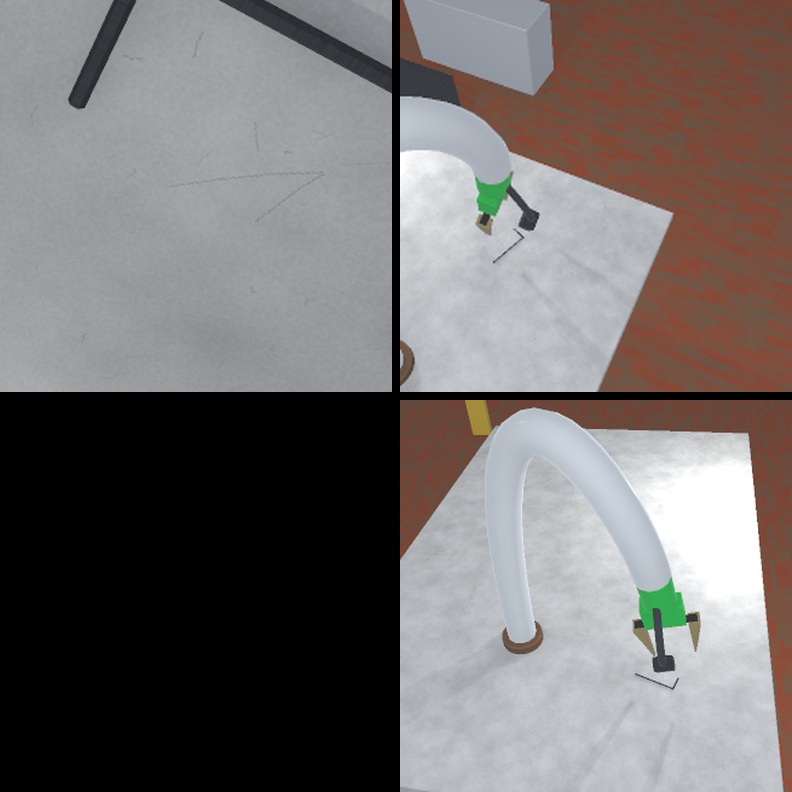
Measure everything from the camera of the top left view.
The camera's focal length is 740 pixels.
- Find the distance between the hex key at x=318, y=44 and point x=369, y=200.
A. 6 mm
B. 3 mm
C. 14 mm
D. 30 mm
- D
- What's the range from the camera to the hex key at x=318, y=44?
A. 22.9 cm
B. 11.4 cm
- B
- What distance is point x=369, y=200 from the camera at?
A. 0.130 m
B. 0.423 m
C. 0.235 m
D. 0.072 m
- A
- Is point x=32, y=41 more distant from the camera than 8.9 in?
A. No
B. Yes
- A
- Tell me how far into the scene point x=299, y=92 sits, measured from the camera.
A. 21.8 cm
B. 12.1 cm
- B
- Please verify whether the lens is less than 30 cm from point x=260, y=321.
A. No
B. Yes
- B
